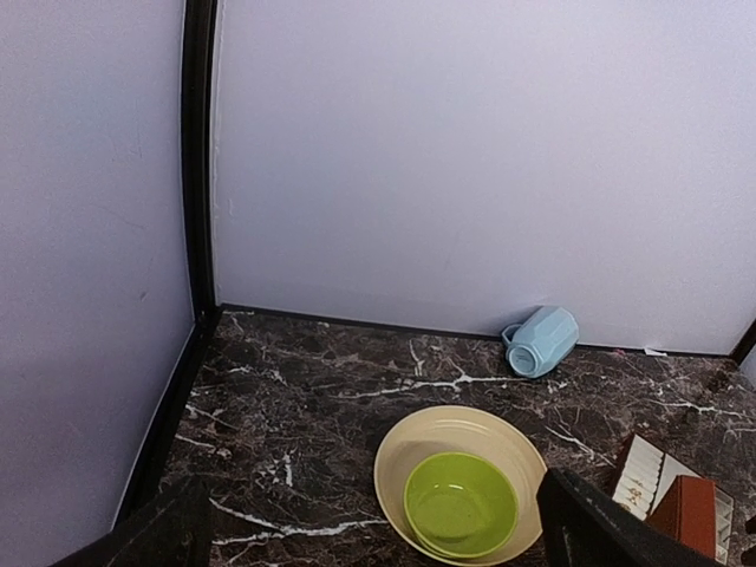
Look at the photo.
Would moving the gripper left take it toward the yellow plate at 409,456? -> no
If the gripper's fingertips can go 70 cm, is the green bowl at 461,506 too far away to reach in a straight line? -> no
